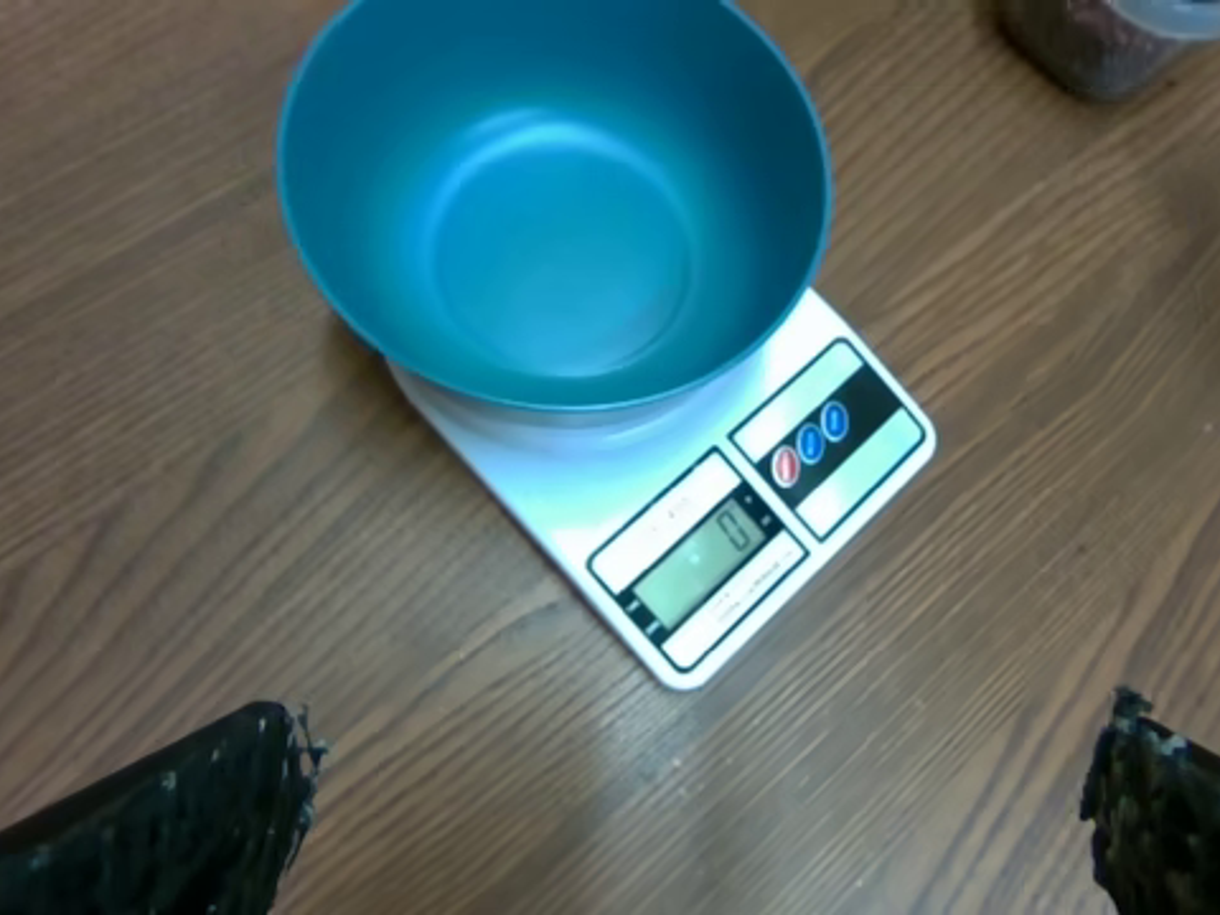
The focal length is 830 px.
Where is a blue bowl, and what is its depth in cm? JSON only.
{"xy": [555, 153], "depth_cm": 31.8}
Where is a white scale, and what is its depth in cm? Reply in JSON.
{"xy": [690, 499], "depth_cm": 31.0}
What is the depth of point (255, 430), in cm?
31.3
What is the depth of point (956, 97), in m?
0.414
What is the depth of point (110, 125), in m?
0.339
